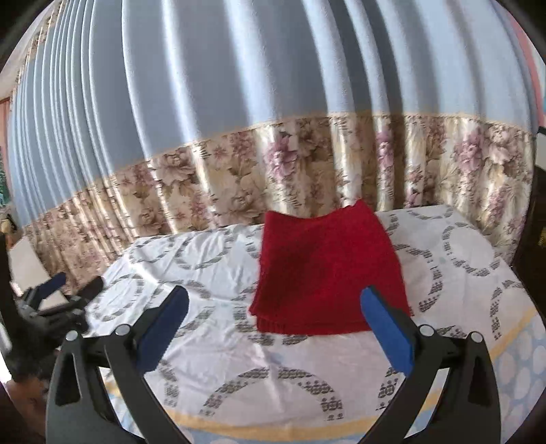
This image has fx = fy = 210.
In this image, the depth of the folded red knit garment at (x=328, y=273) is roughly 262 millimetres.
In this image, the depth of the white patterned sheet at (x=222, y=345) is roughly 261 millimetres.
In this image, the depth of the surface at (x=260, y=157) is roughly 632 millimetres.
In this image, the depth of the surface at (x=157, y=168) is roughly 653 millimetres.
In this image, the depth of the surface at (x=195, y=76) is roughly 466 millimetres.
